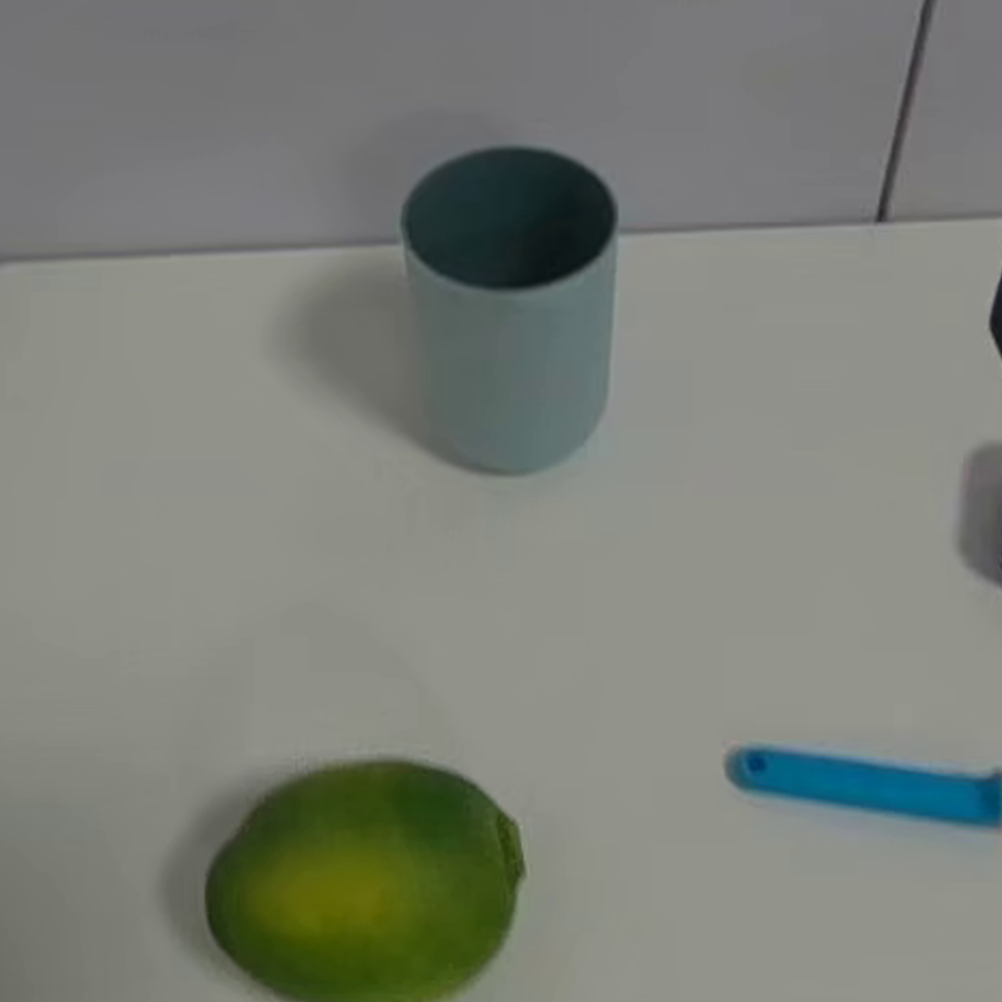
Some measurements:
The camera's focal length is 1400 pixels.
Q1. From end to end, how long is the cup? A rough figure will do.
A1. 117 mm

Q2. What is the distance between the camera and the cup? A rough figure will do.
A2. 496 mm

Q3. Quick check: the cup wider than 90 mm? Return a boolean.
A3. false

